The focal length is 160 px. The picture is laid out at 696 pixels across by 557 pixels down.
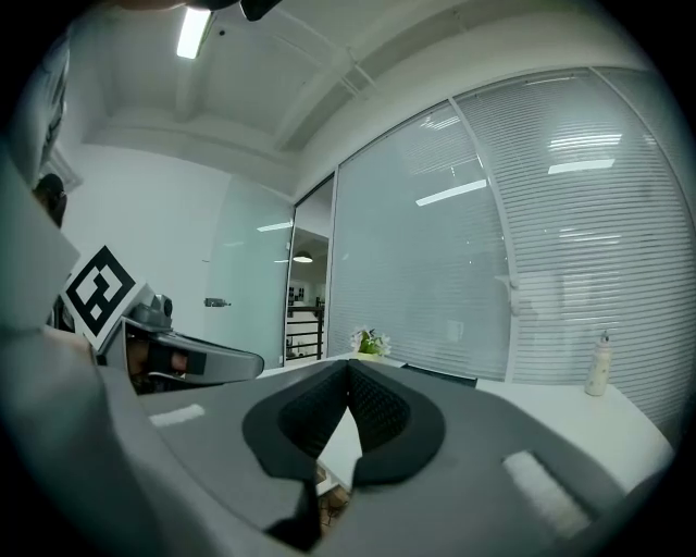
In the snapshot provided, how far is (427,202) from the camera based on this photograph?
79.5 cm

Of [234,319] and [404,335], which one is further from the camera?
[234,319]

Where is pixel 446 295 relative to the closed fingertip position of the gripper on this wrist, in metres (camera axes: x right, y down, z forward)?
(0.452, 0.030, 0.578)

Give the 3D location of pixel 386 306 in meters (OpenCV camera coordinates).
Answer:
(0.213, 0.165, 0.910)

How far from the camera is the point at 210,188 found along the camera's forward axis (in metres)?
1.290

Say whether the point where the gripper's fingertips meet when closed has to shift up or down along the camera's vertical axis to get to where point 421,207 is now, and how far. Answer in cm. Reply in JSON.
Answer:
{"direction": "up", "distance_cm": 43.8}

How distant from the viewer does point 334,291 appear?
4.125 ft

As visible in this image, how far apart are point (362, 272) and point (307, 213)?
5.843 feet

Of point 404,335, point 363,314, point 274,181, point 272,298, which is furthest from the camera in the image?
point 274,181

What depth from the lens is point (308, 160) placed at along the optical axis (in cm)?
212.1

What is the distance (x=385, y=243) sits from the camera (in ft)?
3.190

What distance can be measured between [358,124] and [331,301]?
1827 mm

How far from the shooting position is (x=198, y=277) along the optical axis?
47.60 inches

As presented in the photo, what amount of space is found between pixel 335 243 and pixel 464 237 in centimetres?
94.0

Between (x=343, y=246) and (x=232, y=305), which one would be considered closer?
(x=343, y=246)

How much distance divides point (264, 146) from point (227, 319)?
2559 mm

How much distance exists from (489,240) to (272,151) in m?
3.047

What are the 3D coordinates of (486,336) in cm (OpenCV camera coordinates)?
(56.0, 24.2, 53.2)

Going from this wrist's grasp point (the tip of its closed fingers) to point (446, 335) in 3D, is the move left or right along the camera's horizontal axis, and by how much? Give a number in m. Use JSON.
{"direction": "right", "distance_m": 0.446}

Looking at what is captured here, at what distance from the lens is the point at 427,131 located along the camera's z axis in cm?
81.1

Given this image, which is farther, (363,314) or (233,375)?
(363,314)

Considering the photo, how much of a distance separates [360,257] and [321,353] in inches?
83.13

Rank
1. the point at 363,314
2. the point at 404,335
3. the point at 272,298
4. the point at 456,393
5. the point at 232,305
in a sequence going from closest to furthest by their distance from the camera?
the point at 456,393
the point at 404,335
the point at 363,314
the point at 232,305
the point at 272,298

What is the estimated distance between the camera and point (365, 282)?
3.427ft

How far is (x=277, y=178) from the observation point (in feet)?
7.211

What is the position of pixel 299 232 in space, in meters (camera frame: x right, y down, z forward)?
(-0.776, -0.706, 2.482)

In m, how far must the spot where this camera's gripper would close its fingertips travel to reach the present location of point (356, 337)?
0.665
